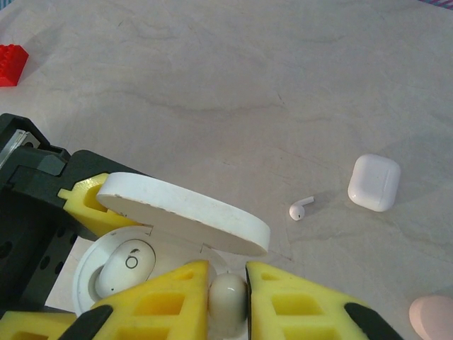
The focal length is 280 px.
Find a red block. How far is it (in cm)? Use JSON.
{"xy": [10, 64], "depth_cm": 40.6}
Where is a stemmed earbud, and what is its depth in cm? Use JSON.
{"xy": [301, 207], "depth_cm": 28.9}
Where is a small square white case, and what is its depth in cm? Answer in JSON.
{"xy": [374, 182], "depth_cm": 28.0}
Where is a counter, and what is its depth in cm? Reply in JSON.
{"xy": [248, 92], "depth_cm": 36.6}
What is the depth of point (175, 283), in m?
0.074
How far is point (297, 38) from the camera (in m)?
0.397
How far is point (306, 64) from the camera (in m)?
0.376
